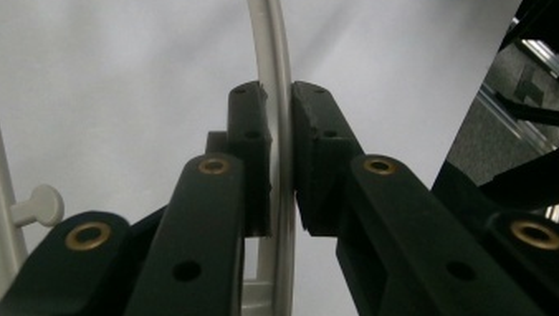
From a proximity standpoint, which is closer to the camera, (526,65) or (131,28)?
(131,28)

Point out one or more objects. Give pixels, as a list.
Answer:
- plastic clothes hanger (275, 123)

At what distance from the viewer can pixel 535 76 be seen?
137.9cm

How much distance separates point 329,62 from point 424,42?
0.084m

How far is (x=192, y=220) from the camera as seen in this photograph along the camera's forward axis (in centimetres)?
6.2

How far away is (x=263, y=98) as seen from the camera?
10.5 cm

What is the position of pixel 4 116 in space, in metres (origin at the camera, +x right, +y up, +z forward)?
(-0.115, 0.017, 0.141)

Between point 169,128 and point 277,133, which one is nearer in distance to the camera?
point 277,133

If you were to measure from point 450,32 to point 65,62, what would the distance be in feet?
0.845

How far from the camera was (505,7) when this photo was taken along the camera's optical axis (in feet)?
0.995

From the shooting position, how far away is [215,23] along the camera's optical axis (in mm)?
193

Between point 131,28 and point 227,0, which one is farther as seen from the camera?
point 227,0

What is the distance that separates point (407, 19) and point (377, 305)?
9.34 inches

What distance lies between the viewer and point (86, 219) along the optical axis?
0.209ft

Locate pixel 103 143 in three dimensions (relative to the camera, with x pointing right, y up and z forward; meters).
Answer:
(-0.079, 0.007, 0.155)

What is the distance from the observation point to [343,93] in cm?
21.7

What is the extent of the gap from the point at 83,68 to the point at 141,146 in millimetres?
45

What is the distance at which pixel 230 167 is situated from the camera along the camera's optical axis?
0.252 ft
